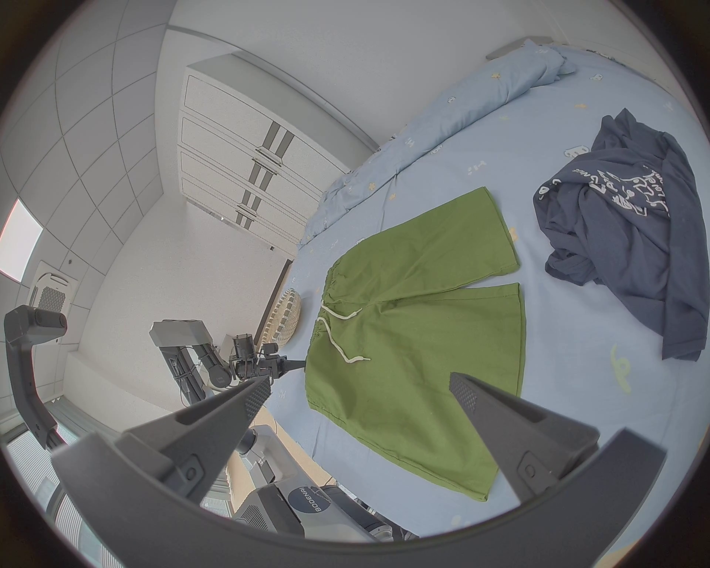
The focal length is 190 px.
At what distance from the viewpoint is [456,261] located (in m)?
0.297

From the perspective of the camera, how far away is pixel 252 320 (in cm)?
318.4

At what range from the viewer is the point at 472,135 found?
418 mm

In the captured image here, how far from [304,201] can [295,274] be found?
2.752ft

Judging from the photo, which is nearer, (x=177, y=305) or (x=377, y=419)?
(x=377, y=419)

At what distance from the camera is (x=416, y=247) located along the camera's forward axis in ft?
1.284

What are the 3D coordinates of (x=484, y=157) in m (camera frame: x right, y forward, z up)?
(0.310, 0.348, 0.303)

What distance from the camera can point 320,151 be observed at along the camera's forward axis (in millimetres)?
1158

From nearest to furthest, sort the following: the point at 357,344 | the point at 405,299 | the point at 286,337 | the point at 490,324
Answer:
the point at 490,324 < the point at 405,299 < the point at 357,344 < the point at 286,337

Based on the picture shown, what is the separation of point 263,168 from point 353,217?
1117 mm

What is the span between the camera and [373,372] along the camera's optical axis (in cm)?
33.2

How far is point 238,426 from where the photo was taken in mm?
60

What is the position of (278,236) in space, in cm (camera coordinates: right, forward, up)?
(-90.3, 215.3, 57.1)

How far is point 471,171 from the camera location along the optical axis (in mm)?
367

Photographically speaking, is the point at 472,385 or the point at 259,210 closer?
the point at 472,385

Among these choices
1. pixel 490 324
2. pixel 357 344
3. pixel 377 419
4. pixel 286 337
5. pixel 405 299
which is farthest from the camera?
pixel 286 337

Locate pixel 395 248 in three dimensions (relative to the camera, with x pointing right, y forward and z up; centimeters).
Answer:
(9.7, 43.9, 8.5)

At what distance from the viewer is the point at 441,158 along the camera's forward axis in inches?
19.37

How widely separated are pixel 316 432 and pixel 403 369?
10.78 inches

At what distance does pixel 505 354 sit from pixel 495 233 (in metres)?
0.186

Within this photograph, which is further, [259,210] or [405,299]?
[259,210]

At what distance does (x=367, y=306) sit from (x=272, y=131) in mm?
1410

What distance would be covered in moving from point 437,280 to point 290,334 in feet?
1.815
